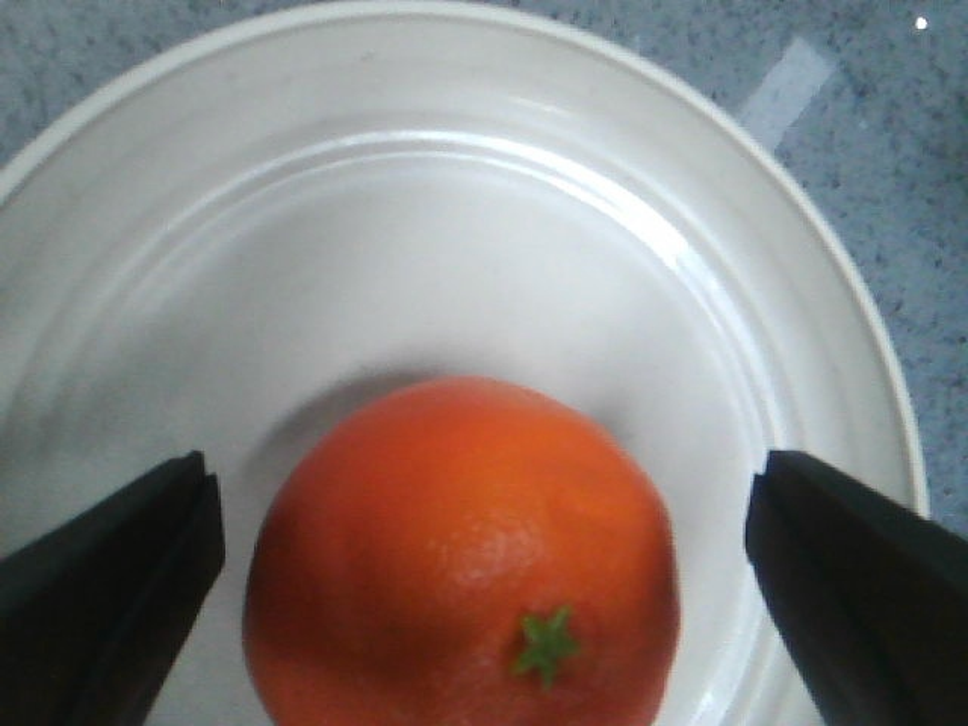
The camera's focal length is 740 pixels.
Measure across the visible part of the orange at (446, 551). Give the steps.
Actual size ≈ 6.3 cm
Edge pixels: (254, 551), (672, 551)
Size in pixels = 672 - 254 = 418 px
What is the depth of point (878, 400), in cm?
16.7
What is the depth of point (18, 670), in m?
0.061
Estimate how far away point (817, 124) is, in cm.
20.5
